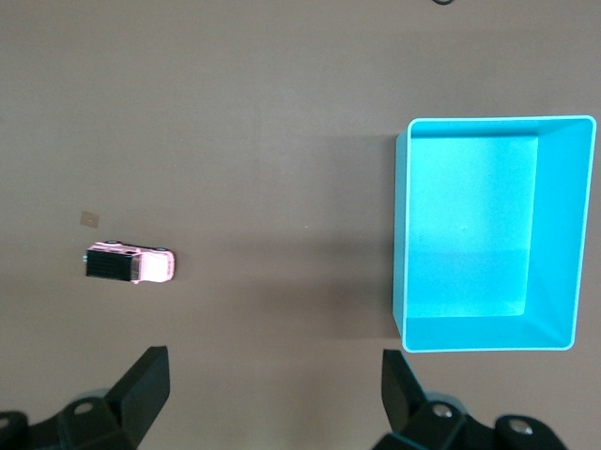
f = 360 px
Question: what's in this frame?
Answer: A toy vehicle and an empty open-top container sit on a plain grey-brown surface, with two dark gripper fingers at the bottom edge.

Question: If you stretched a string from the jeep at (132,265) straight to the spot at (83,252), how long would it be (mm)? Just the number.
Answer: 141

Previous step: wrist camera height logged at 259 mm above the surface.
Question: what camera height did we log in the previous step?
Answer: The logged camera height was 259 mm.

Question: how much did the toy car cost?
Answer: Can't tell from the photo.

